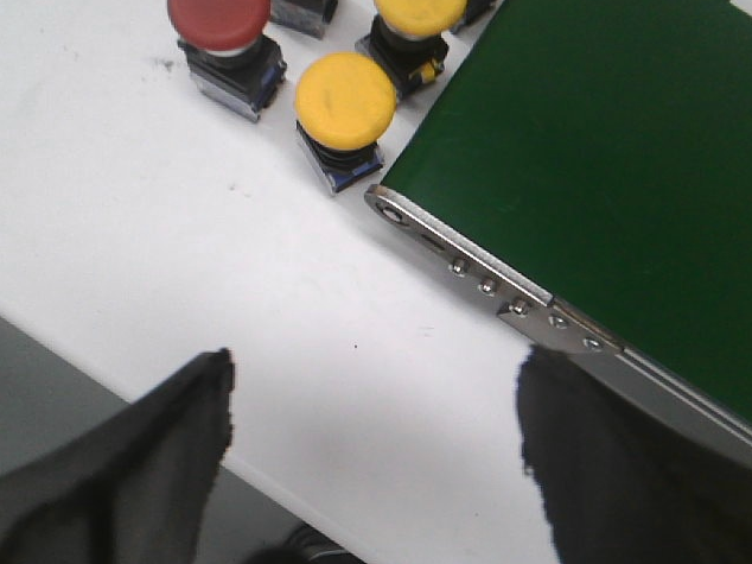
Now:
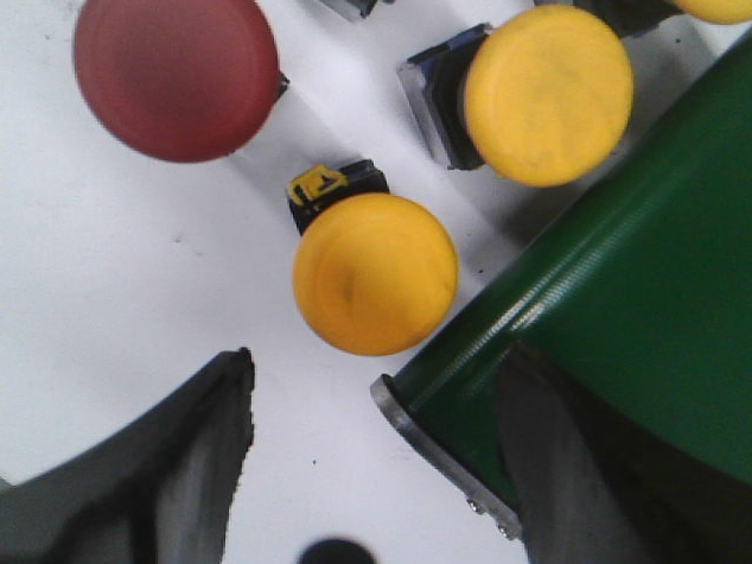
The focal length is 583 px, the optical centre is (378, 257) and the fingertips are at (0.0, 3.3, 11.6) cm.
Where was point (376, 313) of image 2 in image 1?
[347, 112]
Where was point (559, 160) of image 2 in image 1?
[432, 14]
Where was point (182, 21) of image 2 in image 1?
out of view
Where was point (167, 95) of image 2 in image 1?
[213, 7]
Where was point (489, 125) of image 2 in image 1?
[386, 0]
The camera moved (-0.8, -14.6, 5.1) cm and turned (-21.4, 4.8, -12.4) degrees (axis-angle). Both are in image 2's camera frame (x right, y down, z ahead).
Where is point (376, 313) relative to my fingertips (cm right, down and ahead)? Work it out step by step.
In image 1: (347, 112)
Lens distortion: small
Corrected for the turn = (347, 112) rotated by (21.4, -4.8, 12.4) degrees = (352, -167)
Parallax in y = -167 − 313 = -480 px
Pixels from centre = -167 − 257 = -424 px
Depth = (focal length × move down − pixels from centre × move ahead) / parallax = (583 × (-14.6) − (-424) × 5.1) / (-480) = (-8511.8 − (-2162.4)) / (-480) = -6349.4 / (-480) = 13.2 cm
Right of the camera = (x − centre x) × depth / focal length = (376 − 378) × 13.2 / 583 = 0.0 cm
Down from the camera = (y − centre y) × depth / focal length = (313 − 257) × 13.2 / 583 = 1.3 cm
Offset = (right, down, depth) − fingertips = (0.0, 1.3, 13.2) − (0.0, 3.3, 11.6) = (0.0, -2.0, 1.6) cm
Between the fingers? no
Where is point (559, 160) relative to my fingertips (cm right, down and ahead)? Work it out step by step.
In image 1: (432, 14)
Lens distortion: small
Corrected for the turn = (432, 14) rotated by (21.4, -4.8, 12.4) degrees = (483, -281)
Parallax in y = -281 − 160 = -441 px
Pixels from centre = -281 − 257 = -538 px
Depth = (focal length × move down − pixels from centre × move ahead) / parallax = (583 × (-14.6) − (-538) × 5.1) / (-441) = (-8511.8 − (-2743.8)) / (-441) = -5768 / (-441) = 13.1 cm
Right of the camera = (x − centre x) × depth / focal length = (559 − 378) × 13.1 / 583 = 4.1 cm
Down from the camera = (y − centre y) × depth / focal length = (160 − 257) × 13.1 / 583 = -2.2 cm
Offset = (right, down, depth) − fingertips = (4.1, -2.2, 13.1) − (0.0, 3.3, 11.6) = (4.1, -5.5, 1.5) cm
Between the fingers? no
